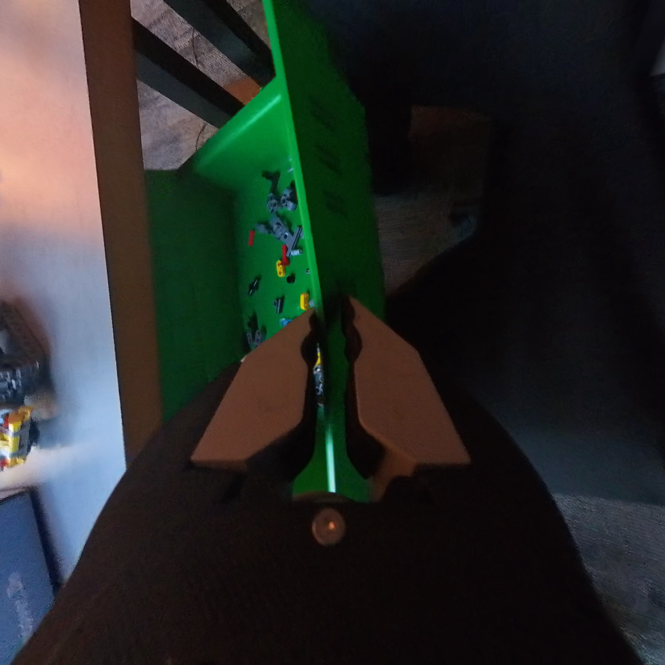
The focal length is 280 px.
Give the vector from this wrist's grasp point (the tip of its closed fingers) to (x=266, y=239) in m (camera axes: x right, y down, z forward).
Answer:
(-0.062, -0.073, 0.111)

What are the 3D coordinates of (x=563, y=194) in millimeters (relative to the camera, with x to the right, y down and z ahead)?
(128, -76, 155)

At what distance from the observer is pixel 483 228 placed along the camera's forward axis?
7.65 inches

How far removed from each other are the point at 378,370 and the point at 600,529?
921 millimetres

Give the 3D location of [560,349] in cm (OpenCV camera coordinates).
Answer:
(13.5, 1.0, 16.5)

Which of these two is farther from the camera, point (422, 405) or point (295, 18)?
point (295, 18)

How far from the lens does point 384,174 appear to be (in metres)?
0.631

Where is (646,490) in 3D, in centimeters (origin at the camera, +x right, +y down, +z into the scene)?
(17.7, 8.9, 15.7)

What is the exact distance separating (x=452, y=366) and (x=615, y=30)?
18.8cm

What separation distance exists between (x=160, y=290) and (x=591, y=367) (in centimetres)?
32.0

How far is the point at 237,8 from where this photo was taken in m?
0.882

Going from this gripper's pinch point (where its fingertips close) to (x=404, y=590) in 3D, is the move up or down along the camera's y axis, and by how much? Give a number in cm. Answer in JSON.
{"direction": "down", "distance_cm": 5.4}

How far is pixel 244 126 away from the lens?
0.684 ft

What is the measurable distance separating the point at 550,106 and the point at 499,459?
0.654 feet

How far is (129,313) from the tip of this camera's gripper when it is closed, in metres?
0.172

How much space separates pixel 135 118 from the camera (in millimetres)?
209

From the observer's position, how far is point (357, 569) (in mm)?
45

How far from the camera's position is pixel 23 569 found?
1.077 feet

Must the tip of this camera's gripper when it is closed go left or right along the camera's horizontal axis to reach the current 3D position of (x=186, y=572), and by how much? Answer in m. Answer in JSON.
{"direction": "left", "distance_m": 0.023}

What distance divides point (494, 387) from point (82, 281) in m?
0.321

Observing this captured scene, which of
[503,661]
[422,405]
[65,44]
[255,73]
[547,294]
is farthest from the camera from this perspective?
[255,73]

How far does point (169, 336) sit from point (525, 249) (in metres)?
0.288

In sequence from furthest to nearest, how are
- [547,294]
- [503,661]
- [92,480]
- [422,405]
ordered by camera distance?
[92,480] → [547,294] → [422,405] → [503,661]

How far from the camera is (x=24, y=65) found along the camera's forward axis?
0.223 metres

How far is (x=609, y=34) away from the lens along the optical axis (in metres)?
0.132

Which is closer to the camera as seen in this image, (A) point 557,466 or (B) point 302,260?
(A) point 557,466

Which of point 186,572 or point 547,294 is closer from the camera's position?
point 186,572
